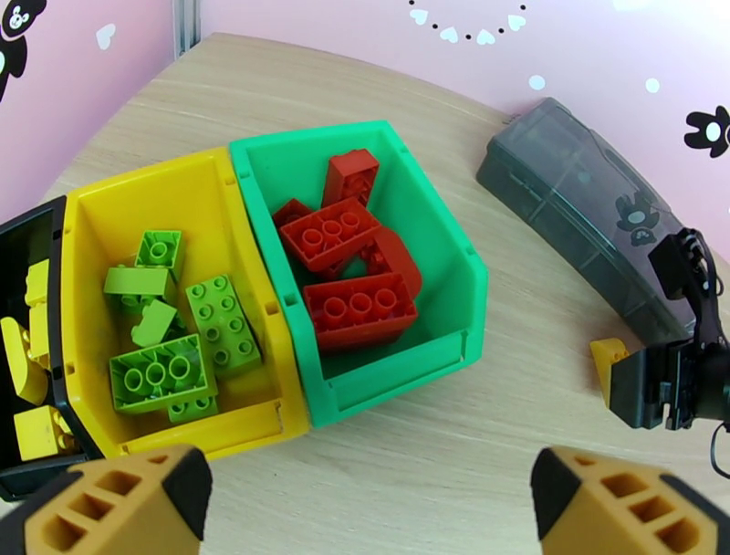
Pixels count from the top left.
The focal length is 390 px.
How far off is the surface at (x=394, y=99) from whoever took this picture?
42.6 cm.
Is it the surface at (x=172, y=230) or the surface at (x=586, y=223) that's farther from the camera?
The surface at (x=586, y=223).
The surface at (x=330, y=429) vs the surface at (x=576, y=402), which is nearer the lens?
The surface at (x=330, y=429).
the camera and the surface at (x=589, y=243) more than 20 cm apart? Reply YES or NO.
YES.
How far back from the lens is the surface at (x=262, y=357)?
23.2 cm.
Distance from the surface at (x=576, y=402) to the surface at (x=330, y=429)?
20.6 cm.
